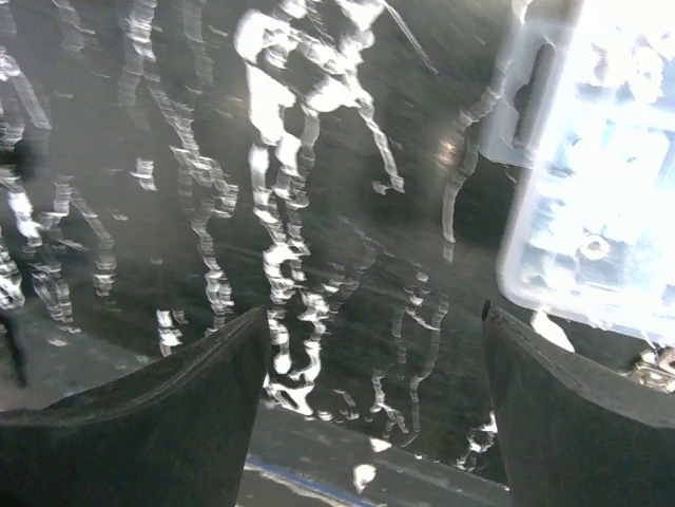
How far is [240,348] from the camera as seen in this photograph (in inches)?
4.66

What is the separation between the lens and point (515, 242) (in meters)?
0.209

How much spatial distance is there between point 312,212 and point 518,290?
113mm

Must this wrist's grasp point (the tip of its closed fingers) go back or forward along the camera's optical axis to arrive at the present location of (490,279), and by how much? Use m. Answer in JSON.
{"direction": "forward", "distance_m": 0.072}

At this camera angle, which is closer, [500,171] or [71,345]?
[500,171]

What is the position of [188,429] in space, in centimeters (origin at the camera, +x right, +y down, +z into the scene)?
(-2.8, 3.3, 8.8)

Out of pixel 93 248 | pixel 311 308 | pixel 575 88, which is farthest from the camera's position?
pixel 93 248

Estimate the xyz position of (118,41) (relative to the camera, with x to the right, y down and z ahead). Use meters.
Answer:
(-0.114, -0.111, 0.252)

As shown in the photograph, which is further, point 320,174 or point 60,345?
point 60,345

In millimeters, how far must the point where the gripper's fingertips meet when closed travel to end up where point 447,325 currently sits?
104

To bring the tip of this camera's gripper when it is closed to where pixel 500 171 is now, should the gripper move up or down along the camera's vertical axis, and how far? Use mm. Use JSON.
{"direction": "up", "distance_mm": 57}

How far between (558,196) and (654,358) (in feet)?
0.303

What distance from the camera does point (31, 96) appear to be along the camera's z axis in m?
0.291

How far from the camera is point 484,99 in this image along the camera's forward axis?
19.1cm

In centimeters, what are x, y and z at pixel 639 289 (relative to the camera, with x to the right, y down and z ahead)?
(13.7, 1.6, 19.4)

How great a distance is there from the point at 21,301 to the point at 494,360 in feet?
1.266

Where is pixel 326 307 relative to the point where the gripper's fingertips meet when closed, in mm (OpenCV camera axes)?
(-18, 11, 118)

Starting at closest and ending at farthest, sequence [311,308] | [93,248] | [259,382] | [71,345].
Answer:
[259,382] < [311,308] < [93,248] < [71,345]

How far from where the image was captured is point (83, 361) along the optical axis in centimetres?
38.1

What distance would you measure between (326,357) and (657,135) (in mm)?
206

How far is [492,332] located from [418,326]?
4.57 inches

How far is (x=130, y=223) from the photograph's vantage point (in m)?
0.301

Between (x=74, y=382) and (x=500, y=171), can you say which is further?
(x=74, y=382)

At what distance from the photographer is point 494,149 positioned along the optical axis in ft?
0.646

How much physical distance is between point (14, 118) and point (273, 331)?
210 mm

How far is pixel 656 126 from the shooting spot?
0.554 feet

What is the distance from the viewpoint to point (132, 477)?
69 mm
